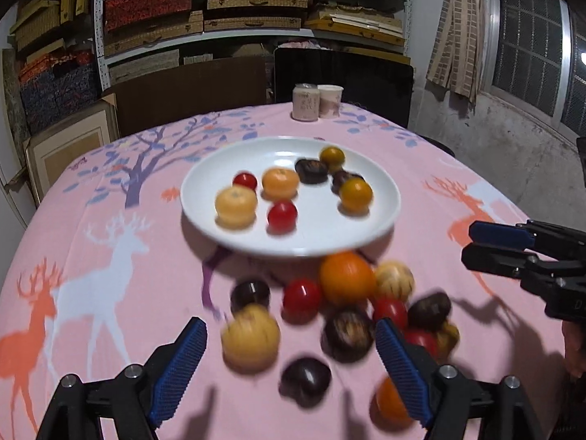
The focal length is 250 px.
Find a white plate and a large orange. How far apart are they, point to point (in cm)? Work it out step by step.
White plate: pixel (289, 240), depth ~ 24.6 cm
Large orange: pixel (346, 277), depth ~ 17.8 cm
Gap across the image ~ 5.2 cm
Depth gap = 24.6 - 17.8 = 6.8 cm
Straight-line distance = sqrt(gap across the image**2 + depth gap**2) = sqrt(5.2**2 + 6.8**2) = 8.6 cm
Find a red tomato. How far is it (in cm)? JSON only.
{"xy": [301, 299], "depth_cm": 18.2}
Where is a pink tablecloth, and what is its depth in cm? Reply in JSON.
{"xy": [131, 272], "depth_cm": 21.7}
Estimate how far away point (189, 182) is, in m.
0.270
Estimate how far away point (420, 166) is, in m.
0.400
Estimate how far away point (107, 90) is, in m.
0.812
